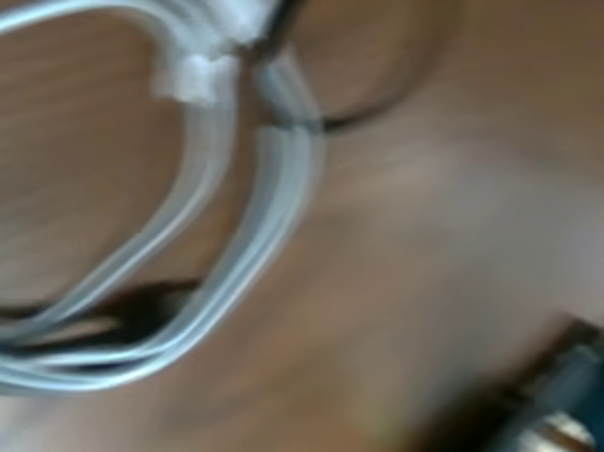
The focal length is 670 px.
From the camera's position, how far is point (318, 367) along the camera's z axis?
28.0cm

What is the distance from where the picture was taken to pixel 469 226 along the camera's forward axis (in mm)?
335

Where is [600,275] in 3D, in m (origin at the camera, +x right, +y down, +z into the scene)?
(0.237, 0.040, 0.536)

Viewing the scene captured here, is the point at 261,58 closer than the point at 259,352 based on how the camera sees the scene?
Yes

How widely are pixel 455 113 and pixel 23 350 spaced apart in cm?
19.6

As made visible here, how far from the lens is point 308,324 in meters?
0.264

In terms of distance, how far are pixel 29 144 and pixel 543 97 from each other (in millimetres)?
264

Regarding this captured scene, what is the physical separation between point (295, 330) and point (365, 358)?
0.205 feet

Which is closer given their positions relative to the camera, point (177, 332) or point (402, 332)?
point (177, 332)

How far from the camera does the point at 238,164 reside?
20.5 cm

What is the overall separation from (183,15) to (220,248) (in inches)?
2.87

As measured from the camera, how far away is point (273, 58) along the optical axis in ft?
0.657

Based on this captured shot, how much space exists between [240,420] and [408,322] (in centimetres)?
10.8

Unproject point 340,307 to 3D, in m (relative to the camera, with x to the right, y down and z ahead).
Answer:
(0.016, 0.034, 0.276)

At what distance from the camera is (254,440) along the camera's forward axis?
266 mm

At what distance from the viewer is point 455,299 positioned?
13.97 inches

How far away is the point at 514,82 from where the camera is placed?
313mm

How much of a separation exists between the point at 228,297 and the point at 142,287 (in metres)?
0.037

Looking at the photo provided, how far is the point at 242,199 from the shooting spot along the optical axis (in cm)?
21.2

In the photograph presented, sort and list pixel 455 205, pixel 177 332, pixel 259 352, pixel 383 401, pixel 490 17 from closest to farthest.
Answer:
1. pixel 177 332
2. pixel 259 352
3. pixel 490 17
4. pixel 455 205
5. pixel 383 401

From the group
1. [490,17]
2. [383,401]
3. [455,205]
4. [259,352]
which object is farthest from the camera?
[383,401]

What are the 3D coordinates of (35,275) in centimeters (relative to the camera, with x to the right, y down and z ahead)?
(-6.8, 1.3, 16.7)

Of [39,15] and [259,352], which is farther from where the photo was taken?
[259,352]
